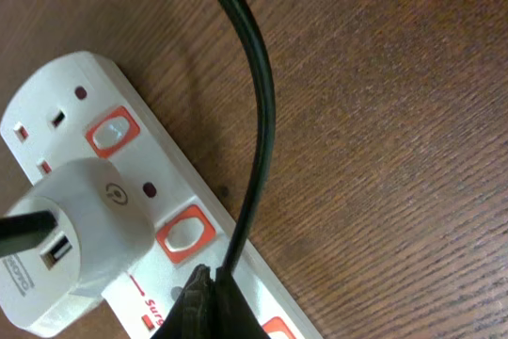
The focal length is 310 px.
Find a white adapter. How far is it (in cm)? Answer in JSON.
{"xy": [49, 281], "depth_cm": 10.5}
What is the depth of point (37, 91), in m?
0.15
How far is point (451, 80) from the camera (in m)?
0.11
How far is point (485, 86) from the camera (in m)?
0.11
